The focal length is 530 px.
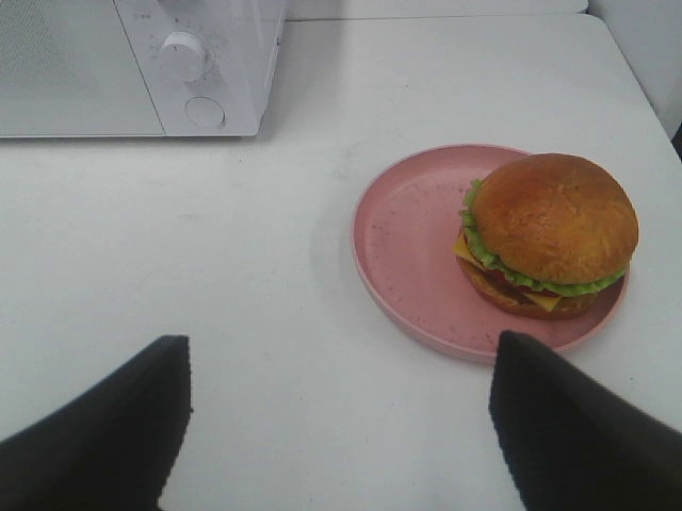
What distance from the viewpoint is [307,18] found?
68.8 cm

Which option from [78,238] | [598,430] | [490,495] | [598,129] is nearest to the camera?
[598,430]

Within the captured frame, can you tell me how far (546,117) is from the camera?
21.51 inches

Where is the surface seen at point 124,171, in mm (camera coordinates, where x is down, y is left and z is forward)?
(-62, 212, 524)

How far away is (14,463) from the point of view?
69mm

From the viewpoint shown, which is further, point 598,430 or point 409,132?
point 409,132

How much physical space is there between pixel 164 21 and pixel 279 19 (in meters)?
0.216

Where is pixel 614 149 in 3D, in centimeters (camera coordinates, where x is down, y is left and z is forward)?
(-8.2, -26.1, 51.3)

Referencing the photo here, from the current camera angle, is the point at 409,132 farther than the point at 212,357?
Yes

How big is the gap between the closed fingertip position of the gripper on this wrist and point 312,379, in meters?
0.269

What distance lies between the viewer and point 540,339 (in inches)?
15.03

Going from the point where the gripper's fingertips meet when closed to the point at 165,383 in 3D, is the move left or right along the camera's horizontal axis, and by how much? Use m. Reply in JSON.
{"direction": "left", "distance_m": 0.034}

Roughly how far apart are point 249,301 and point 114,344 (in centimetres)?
10.4

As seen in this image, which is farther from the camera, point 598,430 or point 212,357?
point 212,357

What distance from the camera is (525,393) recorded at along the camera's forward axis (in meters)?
0.103

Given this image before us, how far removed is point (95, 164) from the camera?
1.747 ft

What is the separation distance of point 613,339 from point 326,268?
0.219m

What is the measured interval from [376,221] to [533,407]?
0.355 meters

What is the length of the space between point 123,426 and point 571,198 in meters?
0.308

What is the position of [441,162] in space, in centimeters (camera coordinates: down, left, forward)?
(-6.6, -9.1, 48.0)

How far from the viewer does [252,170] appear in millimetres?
515

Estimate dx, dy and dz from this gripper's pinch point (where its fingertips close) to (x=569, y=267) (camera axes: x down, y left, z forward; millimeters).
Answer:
(-11, -142, 213)

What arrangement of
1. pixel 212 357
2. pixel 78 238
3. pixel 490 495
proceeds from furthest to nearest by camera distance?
pixel 78 238 > pixel 212 357 > pixel 490 495

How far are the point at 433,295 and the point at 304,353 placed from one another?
0.351ft

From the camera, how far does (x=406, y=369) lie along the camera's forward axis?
0.380m

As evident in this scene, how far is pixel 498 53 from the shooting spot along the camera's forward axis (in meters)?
0.621

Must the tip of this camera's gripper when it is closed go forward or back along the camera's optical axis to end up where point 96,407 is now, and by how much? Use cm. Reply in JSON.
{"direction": "back", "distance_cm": 3.6}
